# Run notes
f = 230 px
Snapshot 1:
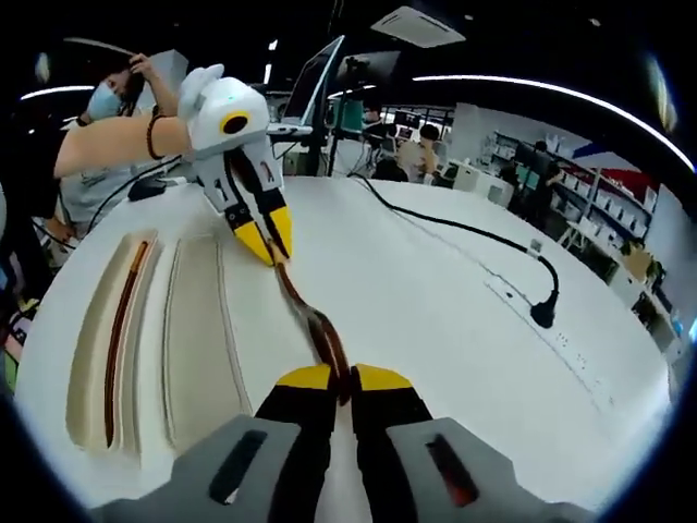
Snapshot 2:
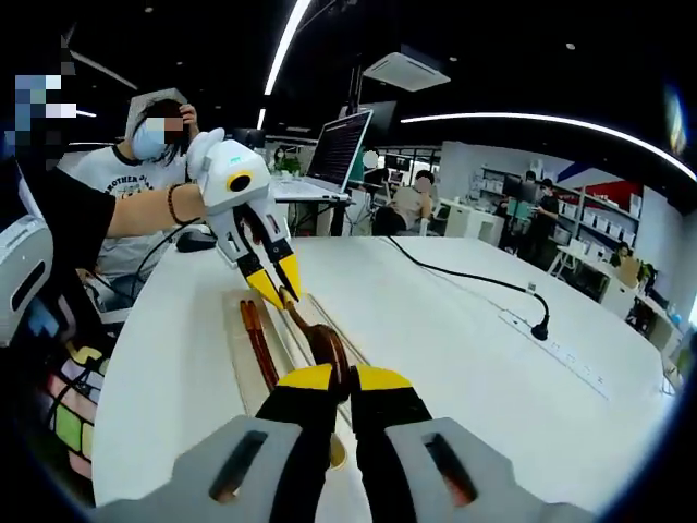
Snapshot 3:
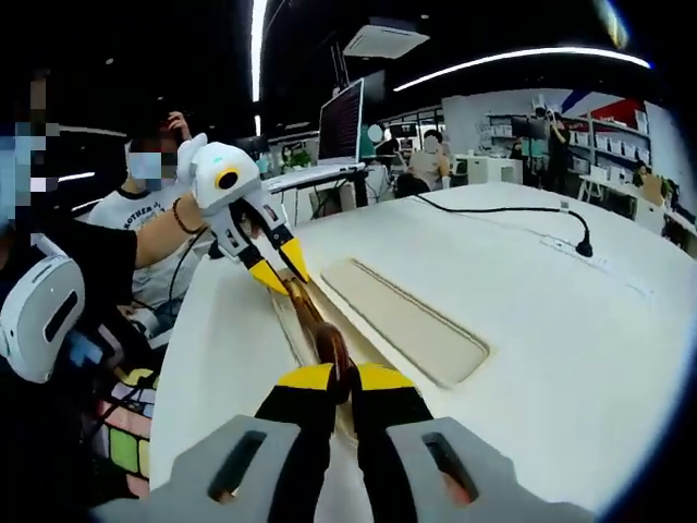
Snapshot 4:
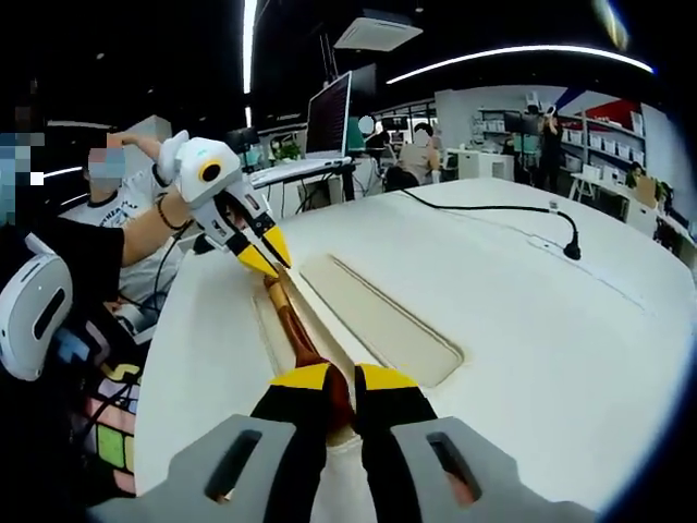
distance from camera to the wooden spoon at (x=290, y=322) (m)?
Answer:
Maybe 0.202 m.
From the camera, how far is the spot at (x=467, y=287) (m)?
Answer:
Its depth is about 0.228 m.
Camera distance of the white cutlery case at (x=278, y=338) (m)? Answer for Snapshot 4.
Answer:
Looks like 0.202 m.
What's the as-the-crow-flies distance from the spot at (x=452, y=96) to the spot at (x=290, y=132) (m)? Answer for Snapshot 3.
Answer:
4.114 m or so.
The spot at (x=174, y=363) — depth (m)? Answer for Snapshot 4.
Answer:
About 0.172 m from the camera.
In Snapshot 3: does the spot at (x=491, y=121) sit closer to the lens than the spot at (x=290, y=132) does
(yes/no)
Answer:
Yes.
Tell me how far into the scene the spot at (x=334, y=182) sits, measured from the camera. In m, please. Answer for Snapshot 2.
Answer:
It's about 0.597 m away.
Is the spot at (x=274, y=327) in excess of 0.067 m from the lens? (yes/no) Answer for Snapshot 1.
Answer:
Yes.
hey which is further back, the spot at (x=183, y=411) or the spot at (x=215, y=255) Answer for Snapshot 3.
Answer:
I'd go with the spot at (x=215, y=255).
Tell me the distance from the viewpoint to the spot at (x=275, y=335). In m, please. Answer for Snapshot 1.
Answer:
Around 0.148 m.
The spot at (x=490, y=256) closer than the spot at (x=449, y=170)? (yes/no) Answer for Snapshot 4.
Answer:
Yes.
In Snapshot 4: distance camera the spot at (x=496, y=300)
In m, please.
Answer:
Roughly 0.202 m.
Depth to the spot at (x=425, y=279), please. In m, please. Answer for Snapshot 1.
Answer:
The depth is 0.233 m.
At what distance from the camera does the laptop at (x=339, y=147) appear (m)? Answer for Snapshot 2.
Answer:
That's 0.604 m.
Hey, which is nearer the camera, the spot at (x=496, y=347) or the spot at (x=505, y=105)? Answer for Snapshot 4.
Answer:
It looks like the spot at (x=496, y=347) is nearer.
